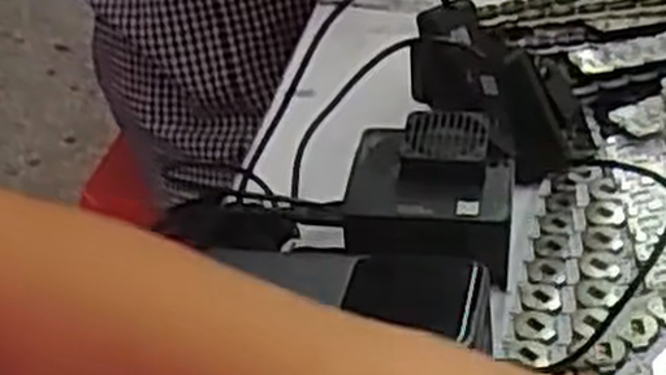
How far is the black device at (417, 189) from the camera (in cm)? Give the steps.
Edge pixels: (364, 132), (505, 288)
Actual size ~ 9.9 cm
Apparent size = sqrt((505 - 364)**2 + (288 - 132)**2) = 210 px
Focal length ~ 1010 px
Depth = focal length * actual size / apparent size = 1010 * 9.9 / 210 = 47.6 cm
